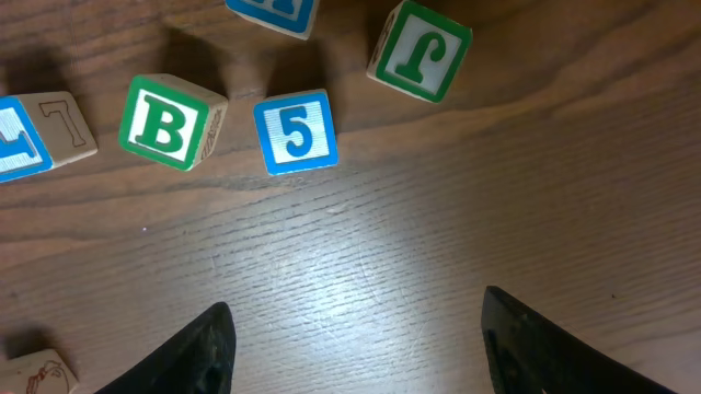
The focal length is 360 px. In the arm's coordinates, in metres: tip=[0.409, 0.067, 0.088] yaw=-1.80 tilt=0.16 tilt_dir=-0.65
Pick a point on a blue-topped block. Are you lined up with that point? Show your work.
Blue-topped block: at (292, 116)
Where the gripper would land: (336, 210)
Offset right in the picture ~ -0.018 m
Offset up in the picture ~ 0.050 m
Picture right, in the arm's axes = (cos(yaw), sin(yaw)) = (cos(-1.80), sin(-1.80)) = (-0.227, -0.974)
Picture up, in the arm's axes = (-sin(yaw), cos(yaw)) = (0.974, -0.227)
Move = offset right * picture right + offset up * picture up = -0.018 * (-0.227, -0.974) + 0.050 * (0.974, -0.227) = (0.053, 0.006) m
Target = tip + move = (0.409, 0.067) + (0.053, 0.006) = (0.462, 0.073) m
Distance to move = sqrt(0.053**2 + 0.006**2) = 0.053 m
Lined up (within 0.02 m)? 0.053 >= 0.02, so no
